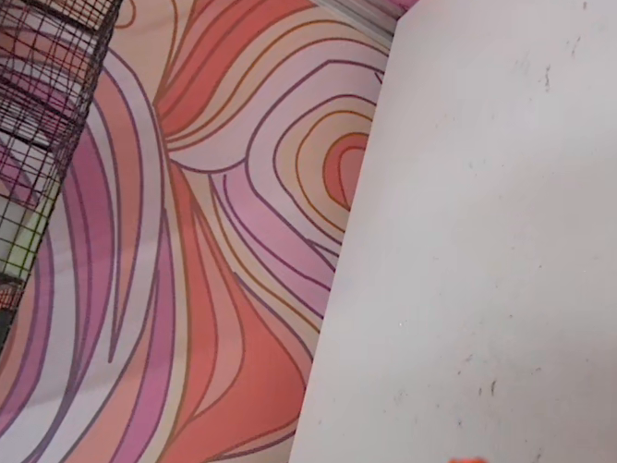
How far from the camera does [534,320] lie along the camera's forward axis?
33.7cm

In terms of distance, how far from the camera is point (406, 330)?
475 mm

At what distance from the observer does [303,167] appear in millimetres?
740

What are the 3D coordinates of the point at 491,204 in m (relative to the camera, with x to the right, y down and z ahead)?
(0.129, -0.018, 0.422)

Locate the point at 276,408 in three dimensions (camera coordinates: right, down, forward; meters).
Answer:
(-0.029, 0.178, 0.682)

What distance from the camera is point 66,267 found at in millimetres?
642

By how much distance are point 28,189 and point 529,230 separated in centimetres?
47.0

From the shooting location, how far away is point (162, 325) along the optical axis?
2.172ft

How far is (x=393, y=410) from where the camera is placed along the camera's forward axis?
454 mm

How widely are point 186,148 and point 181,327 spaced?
175mm

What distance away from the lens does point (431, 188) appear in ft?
1.702

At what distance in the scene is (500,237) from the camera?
0.398 meters

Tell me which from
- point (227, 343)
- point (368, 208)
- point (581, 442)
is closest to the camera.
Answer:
point (581, 442)

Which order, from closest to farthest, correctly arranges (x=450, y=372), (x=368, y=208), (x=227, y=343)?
(x=450, y=372), (x=368, y=208), (x=227, y=343)

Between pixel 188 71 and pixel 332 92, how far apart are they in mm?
160

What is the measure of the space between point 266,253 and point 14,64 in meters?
0.274

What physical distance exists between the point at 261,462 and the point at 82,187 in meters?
0.309

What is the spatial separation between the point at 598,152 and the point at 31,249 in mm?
403

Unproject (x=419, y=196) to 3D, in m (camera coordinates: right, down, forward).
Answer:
(0.098, -0.028, 0.535)

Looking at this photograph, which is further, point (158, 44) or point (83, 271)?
point (158, 44)

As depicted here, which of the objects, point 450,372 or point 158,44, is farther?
point 158,44

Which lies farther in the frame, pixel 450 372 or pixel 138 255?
pixel 138 255

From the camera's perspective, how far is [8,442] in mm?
605
